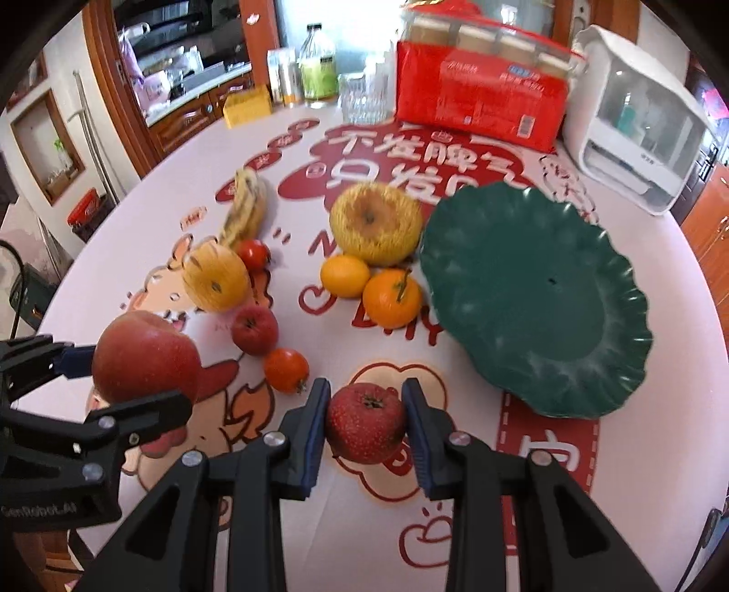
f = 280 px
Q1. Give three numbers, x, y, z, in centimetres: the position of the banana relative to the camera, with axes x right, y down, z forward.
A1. (-10.9, -9.0, 22.7)

